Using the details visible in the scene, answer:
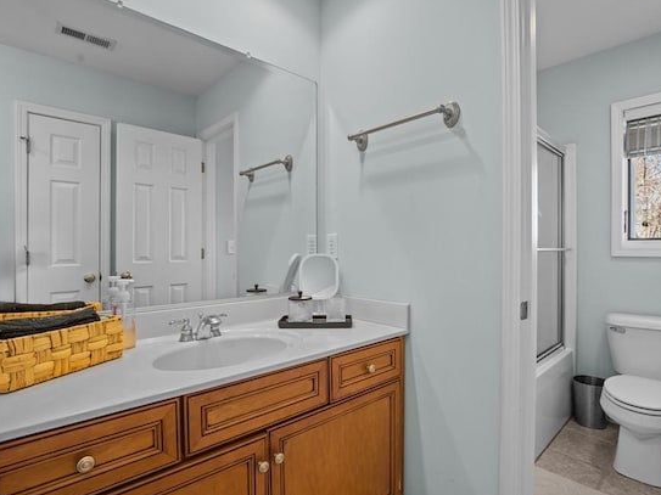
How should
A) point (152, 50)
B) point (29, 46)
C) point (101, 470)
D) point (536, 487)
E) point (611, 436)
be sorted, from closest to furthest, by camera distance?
point (101, 470), point (29, 46), point (152, 50), point (536, 487), point (611, 436)

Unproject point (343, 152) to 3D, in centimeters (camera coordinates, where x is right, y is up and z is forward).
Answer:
(7, 47, 182)

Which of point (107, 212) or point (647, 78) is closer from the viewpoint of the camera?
point (107, 212)

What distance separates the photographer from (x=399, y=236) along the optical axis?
1.57 metres

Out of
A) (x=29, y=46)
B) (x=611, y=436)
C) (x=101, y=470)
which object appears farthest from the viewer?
(x=611, y=436)

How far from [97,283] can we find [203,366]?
463mm

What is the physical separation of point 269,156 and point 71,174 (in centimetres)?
83

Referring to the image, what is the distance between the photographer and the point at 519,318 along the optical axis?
1.21 metres

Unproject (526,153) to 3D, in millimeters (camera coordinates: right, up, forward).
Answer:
(660, 315, 1220)

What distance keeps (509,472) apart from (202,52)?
1.95 meters

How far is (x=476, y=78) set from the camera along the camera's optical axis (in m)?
1.32

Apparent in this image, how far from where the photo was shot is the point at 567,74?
8.47 feet

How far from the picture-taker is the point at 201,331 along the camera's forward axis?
1.41m

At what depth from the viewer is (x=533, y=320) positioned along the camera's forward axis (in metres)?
1.26

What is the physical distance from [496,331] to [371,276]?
59cm

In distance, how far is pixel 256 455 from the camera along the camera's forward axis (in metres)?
1.04

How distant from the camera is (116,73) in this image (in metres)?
1.37

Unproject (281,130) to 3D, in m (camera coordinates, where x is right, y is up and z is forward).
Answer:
(-0.24, 0.58, 1.87)

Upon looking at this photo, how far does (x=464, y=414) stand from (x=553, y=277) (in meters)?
1.57

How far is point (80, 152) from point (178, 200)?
1.14 feet

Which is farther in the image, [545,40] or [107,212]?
[545,40]

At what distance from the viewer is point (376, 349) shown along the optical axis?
1396 mm
